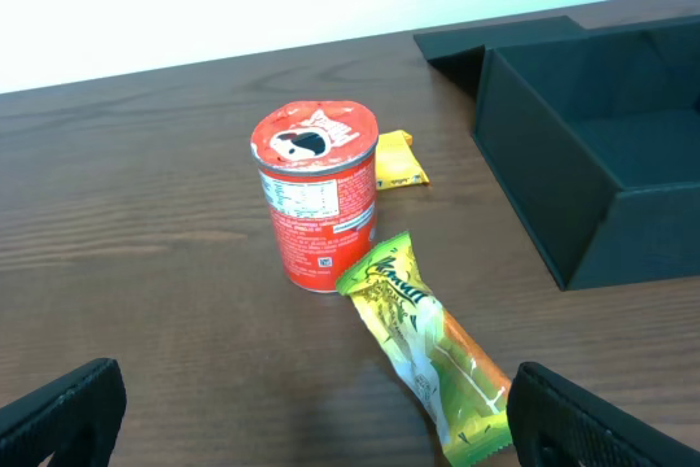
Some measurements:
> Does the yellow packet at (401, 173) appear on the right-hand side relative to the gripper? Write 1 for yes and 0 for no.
1
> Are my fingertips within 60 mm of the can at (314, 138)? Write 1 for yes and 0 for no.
0
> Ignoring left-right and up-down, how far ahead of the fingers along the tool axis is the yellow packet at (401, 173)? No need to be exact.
0.25 m along the approach axis.
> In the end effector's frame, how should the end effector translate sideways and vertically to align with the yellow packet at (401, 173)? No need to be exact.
Go 0.07 m right and 0.03 m down.
